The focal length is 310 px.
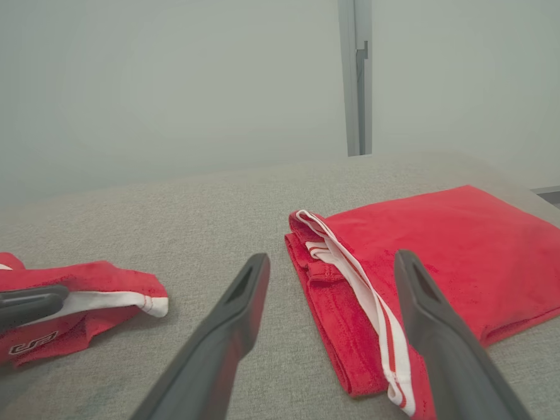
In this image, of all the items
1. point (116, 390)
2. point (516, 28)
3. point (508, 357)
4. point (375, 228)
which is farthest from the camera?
point (516, 28)

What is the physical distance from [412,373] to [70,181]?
0.947 m

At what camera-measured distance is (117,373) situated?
0.210m

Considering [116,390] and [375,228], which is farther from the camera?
[375,228]

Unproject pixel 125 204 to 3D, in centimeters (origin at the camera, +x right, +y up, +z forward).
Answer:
(-19.4, 0.5, 42.9)

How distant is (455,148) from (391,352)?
79.8 centimetres

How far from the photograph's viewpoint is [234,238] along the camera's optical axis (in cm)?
31.2

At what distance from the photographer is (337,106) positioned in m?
0.759

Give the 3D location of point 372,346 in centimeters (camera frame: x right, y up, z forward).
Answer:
(5.6, -8.4, 18.0)

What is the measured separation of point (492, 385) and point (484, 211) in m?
0.247

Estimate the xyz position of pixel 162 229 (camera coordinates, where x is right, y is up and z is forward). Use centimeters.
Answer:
(-12.3, -2.2, 35.1)

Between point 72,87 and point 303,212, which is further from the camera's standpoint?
point 72,87

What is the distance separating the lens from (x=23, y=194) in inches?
35.04

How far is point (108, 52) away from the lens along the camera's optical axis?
0.723m

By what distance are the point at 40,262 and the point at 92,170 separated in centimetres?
58.9

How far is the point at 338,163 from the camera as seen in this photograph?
474 millimetres

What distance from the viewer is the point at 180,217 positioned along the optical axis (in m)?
0.371

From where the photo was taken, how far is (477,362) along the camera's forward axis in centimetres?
5.8

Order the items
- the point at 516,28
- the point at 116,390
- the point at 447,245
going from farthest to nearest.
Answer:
the point at 516,28 > the point at 447,245 > the point at 116,390

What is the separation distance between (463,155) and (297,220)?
348mm

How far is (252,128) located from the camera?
0.793m

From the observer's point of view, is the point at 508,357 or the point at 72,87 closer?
the point at 508,357

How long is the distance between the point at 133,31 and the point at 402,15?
1.840 ft
